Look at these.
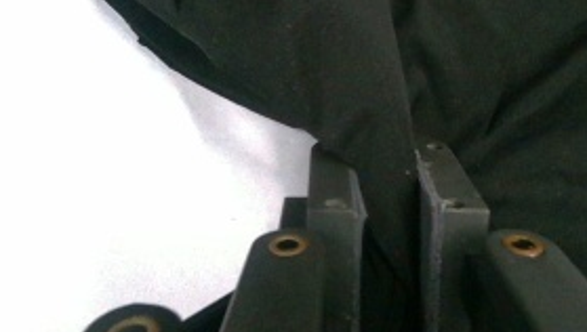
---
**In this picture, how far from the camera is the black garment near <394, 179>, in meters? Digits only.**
0.088

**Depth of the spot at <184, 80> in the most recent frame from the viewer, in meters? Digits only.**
0.098

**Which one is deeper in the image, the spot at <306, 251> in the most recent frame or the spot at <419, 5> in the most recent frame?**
spot at <419, 5> in the most recent frame

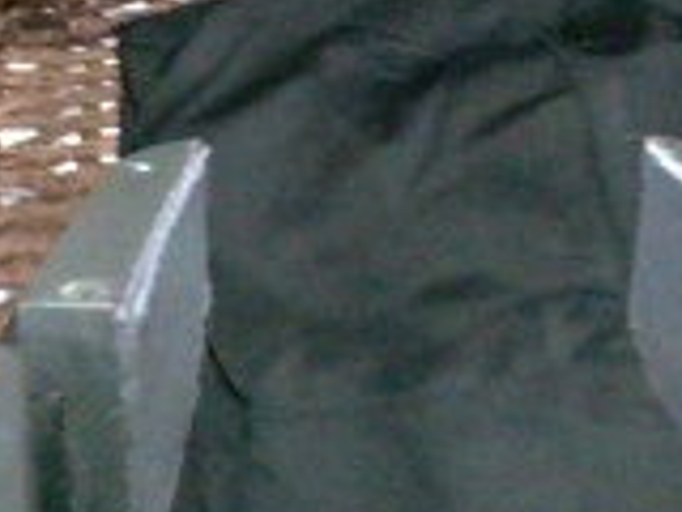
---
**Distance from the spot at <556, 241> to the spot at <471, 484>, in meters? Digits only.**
0.066

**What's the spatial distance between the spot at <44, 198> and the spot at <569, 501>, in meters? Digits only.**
0.160

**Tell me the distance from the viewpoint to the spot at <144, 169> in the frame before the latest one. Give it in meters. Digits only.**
0.109

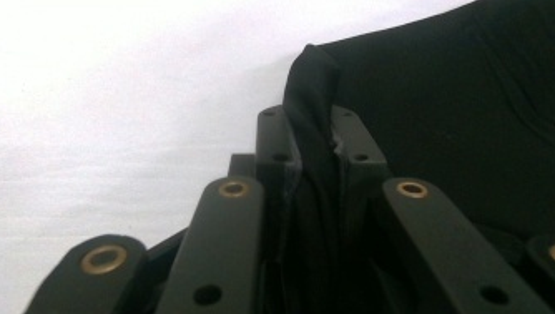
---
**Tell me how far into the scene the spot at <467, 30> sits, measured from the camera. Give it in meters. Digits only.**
0.150

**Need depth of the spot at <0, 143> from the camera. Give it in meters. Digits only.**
0.102

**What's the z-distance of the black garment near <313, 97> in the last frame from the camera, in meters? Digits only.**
0.109

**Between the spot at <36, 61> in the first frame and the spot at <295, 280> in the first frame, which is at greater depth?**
spot at <36, 61> in the first frame

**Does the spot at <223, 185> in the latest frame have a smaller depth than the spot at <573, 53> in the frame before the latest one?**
yes

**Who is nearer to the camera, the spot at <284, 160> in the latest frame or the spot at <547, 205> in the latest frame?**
spot at <284, 160> in the latest frame

